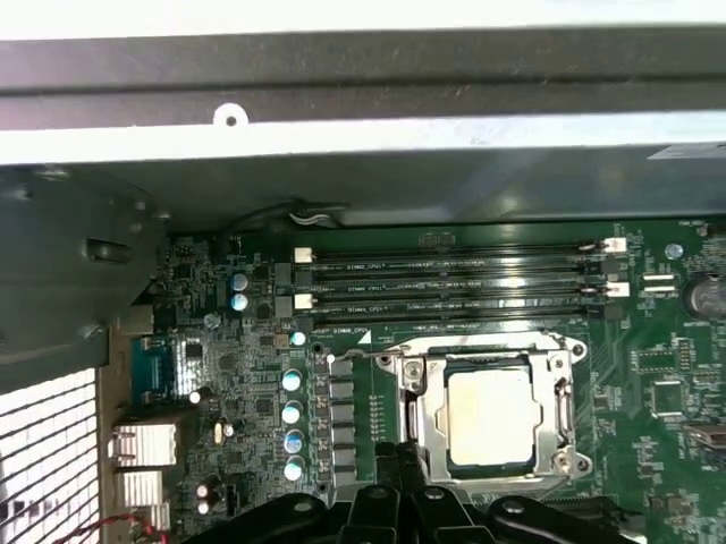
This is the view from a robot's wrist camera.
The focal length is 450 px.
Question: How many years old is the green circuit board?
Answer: The photo can't show how old the circuit board is.

Question: How far away does pixel (x=529, y=61) sit from the point where this was shot (metres)? Format: JSON
Answer: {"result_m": 0.067}

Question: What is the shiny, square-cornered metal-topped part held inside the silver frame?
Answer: It is a computer processor (CPU).

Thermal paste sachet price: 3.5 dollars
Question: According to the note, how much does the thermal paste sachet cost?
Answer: The thermal paste sachet costs 3.5 dollars.

Question: I want to know how far pixel (x=107, y=314) is from the camera. (in metres) Format: JSON
Answer: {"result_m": 0.148}

Question: I'd like the distance from the camera to pixel (x=136, y=328). (in metres) Format: JSON
Answer: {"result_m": 0.187}

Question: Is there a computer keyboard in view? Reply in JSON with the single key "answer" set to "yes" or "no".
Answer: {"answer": "no"}

